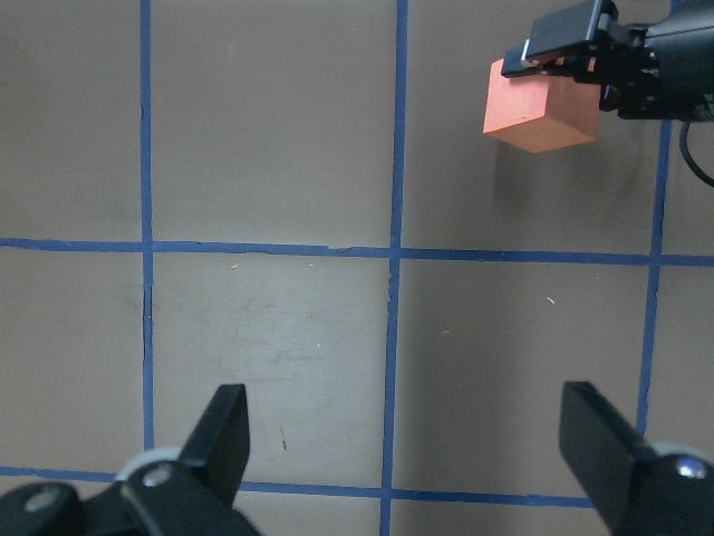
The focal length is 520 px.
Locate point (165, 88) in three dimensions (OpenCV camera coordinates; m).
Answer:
(-0.189, -0.167, 0.491)

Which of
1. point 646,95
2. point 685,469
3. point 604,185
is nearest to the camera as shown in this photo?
point 685,469

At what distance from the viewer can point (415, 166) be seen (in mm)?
486

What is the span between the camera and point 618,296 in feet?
1.600

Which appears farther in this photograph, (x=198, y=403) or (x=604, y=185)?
(x=198, y=403)

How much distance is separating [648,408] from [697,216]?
0.186 m

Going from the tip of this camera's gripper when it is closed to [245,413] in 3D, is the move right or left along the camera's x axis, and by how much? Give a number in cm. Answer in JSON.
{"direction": "left", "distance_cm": 4.5}

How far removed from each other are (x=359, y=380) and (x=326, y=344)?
4.8 cm

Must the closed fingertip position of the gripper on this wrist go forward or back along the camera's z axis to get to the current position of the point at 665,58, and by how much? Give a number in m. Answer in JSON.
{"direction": "forward", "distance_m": 0.140}

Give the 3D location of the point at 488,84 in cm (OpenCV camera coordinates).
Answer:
(11.1, -16.5, 47.5)

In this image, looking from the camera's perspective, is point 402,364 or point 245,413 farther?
point 402,364

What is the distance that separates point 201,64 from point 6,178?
224 mm

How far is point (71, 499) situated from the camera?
9.4cm

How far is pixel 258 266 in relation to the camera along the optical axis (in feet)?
1.651

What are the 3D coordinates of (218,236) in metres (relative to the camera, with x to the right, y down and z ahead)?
(-0.143, -0.029, 0.502)

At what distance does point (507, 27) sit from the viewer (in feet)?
1.538

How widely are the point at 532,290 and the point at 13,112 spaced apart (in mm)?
525

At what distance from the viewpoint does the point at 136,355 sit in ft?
1.703

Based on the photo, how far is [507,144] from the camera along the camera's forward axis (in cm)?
47.9

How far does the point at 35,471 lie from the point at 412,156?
1.640 feet

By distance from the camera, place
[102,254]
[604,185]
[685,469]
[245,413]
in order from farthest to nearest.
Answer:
[102,254] → [604,185] → [245,413] → [685,469]

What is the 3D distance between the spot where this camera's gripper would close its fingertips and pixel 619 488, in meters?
0.065

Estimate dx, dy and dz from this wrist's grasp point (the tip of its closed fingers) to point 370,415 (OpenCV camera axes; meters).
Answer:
(-0.007, 0.108, 0.353)

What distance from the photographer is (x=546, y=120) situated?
14.89 inches

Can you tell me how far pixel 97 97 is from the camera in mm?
495

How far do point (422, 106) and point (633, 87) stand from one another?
0.629 ft
